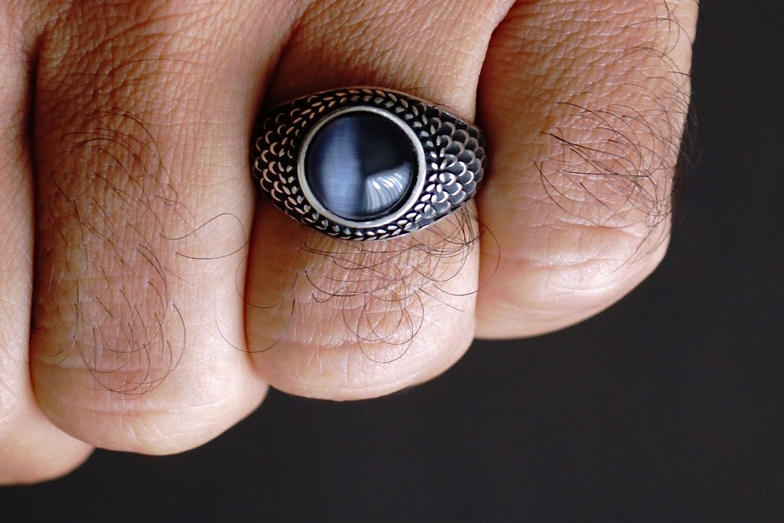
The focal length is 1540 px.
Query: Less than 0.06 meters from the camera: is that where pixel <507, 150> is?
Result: No.
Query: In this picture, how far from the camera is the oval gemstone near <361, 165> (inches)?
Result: 5.8 inches.
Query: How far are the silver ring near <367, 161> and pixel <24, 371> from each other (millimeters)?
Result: 42 millimeters.
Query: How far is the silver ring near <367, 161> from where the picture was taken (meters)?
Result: 0.147 meters.
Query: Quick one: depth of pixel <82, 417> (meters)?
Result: 0.154 meters.
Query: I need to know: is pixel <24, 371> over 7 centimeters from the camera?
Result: Yes.
